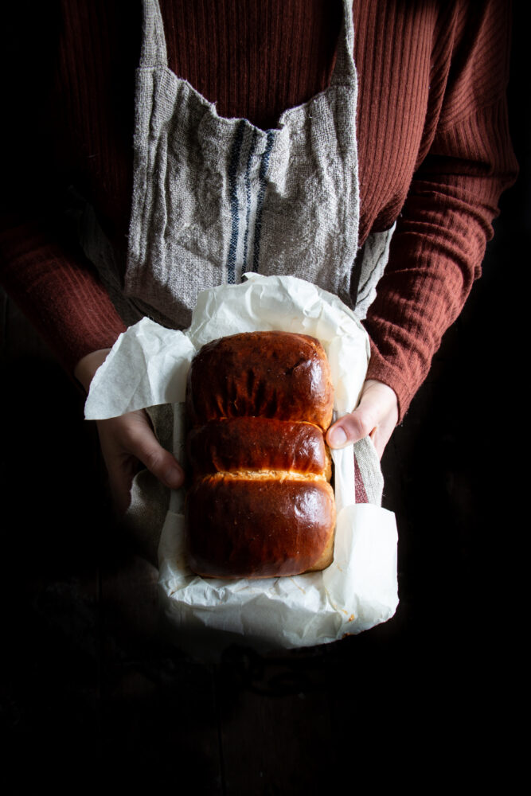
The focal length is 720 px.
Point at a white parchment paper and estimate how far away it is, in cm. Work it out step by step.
Position in the image: (356, 528)
Edge pixels: (209, 290), (314, 643)
Size in pixels = √((314 − 209)² + (643 − 290)²) = 368 px
Real size ≈ 32.9 cm
Depth = focal length × real size ÷ size in pixels = 720 × 32.9 ÷ 368 = 64.4 cm
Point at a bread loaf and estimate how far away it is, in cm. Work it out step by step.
Position in the image: (259, 456)
Edge pixels: (257, 575), (262, 332)
Size in pixels = √((262 − 257)² + (575 − 332)²) = 243 px
Real size ≈ 20.7 cm
Depth = focal length × real size ÷ size in pixels = 720 × 20.7 ÷ 243 = 61.3 cm
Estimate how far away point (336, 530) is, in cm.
62.8
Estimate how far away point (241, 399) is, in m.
0.621
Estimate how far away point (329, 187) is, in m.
0.639
